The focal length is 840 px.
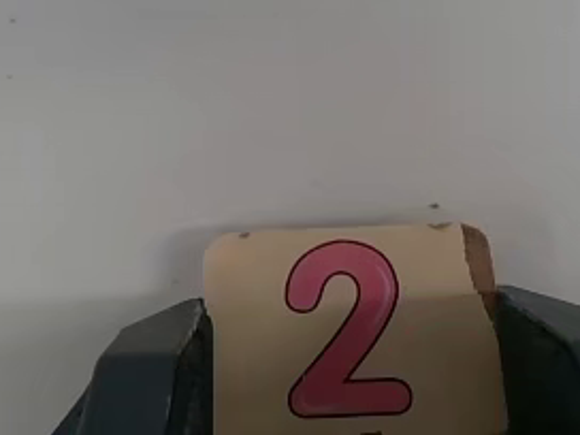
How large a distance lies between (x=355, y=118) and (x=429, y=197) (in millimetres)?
16

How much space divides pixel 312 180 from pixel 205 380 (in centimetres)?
3.9

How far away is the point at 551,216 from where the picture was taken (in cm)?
11.5

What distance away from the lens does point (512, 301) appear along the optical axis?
9.1 cm

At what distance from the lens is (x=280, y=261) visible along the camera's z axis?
9.9 cm

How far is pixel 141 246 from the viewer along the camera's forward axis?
114 mm

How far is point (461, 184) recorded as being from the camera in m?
0.118

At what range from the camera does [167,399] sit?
71mm

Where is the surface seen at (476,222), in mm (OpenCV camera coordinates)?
(25, 1, 115)

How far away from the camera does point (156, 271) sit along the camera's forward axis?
11.3 cm

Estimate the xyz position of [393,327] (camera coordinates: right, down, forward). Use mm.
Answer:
(12, 12, 96)

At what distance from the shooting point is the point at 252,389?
95 millimetres

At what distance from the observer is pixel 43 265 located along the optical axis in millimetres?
113

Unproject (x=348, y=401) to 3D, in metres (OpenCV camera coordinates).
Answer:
(0.007, 0.021, 0.094)
